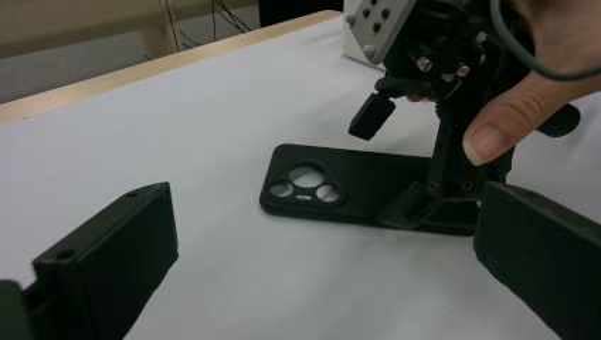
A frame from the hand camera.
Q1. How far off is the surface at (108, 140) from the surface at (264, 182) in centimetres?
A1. 16.8

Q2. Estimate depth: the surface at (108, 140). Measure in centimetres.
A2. 29.6

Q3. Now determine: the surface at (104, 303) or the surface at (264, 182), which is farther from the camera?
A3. surface at (264, 182)

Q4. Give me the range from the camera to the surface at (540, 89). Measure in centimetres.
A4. 13.5

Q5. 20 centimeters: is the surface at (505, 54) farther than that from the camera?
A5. no

